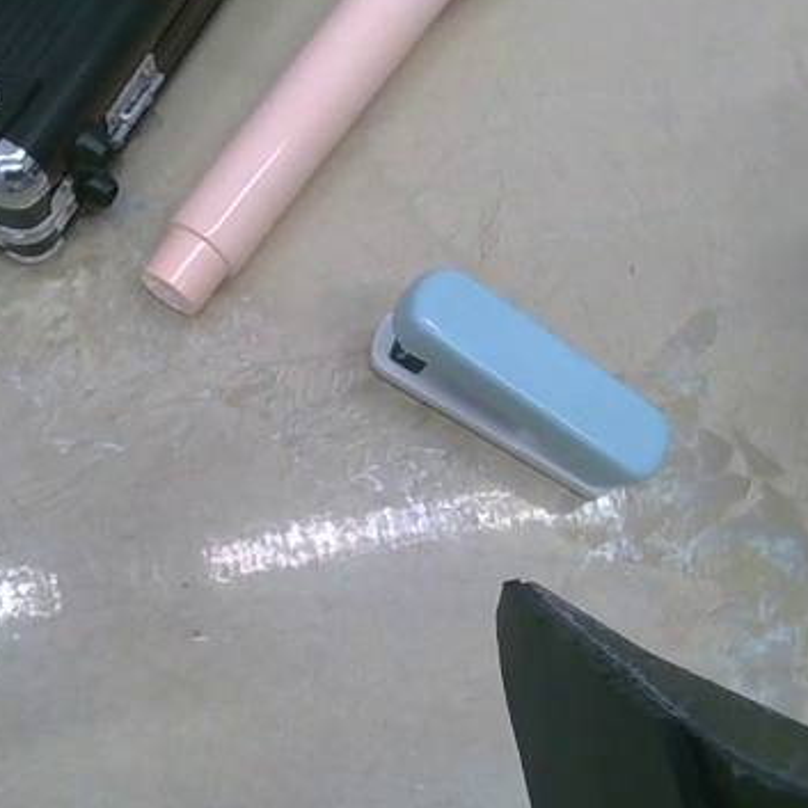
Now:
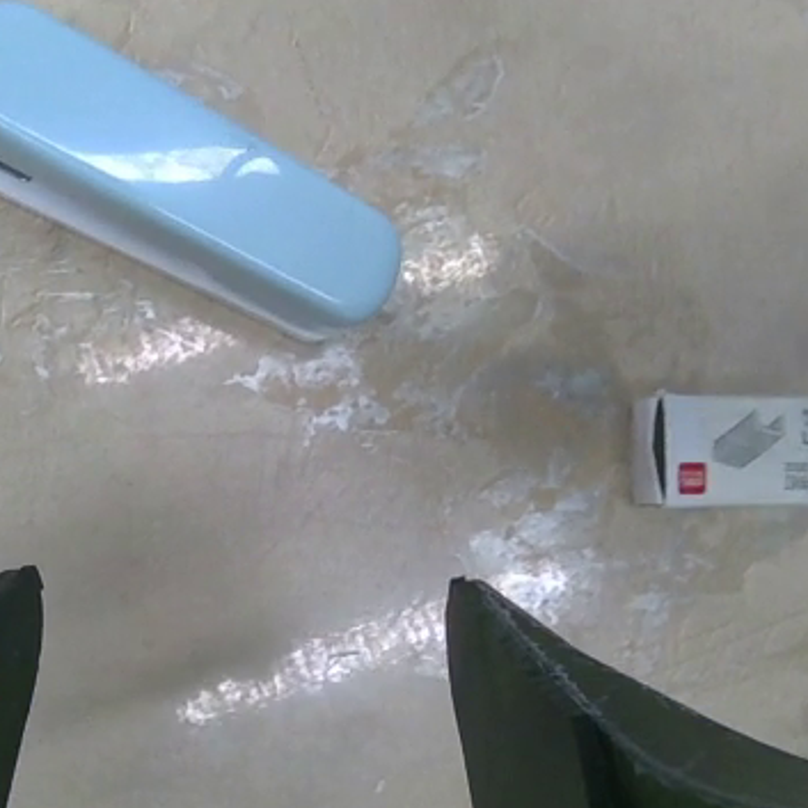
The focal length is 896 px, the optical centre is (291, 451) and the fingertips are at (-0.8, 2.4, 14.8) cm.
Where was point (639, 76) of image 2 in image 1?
out of view
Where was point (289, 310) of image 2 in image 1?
[591, 468]
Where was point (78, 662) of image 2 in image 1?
[420, 703]
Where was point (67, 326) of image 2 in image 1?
[427, 470]
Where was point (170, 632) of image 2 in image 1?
[484, 693]
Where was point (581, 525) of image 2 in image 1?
[786, 653]
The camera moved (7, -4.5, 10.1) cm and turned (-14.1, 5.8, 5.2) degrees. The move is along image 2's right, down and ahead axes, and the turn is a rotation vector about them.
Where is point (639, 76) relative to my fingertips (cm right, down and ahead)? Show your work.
In image 1: out of view, so can't triangulate
Estimated depth ≈ 25.5 cm
Right of the camera ≈ 10.0 cm
Down from the camera ≈ -10.8 cm
From the fingertips = (right, down, depth) − fingertips = (10.0, -10.8, 25.5) − (-0.8, 2.4, 14.8) = (10.8, -13.2, 10.7) cm
If I closed now, would that point be between the fingertips? no
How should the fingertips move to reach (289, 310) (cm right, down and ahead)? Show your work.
In image 1: (591, 468)
Lens distortion: small
Corrected for the turn = (591, 468) rotated by (14.1, -5.8, -5.2) degrees = (490, 223)
Shift in x = 490 − 289 = 201 px
Pixels from centre = 490 − 291 = 199 px
Depth = (focal length × move right − pixels from centre × move ahead) ÷ shift = (896 × 7 − 199 × 10.1) ÷ 201 = (6272 − 2009.9) ÷ 201 = 4262.1 ÷ 201 = 21.2 cm
Right of the camera = (x − centre x) × depth ÷ focal length = (289 − 291) × 21.2 ÷ 896 = 0.0 cm
Down from the camera = (y − centre y) × depth ÷ focal length = (310 − 451) × 21.2 ÷ 896 = -3.3 cm
From the fingertips = (right, down, depth) − fingertips = (0.0, -3.3, 21.2) − (-0.8, 2.4, 14.8) = (0.8, -5.7, 6.4) cm
If I closed now, would that point be between the fingertips? no
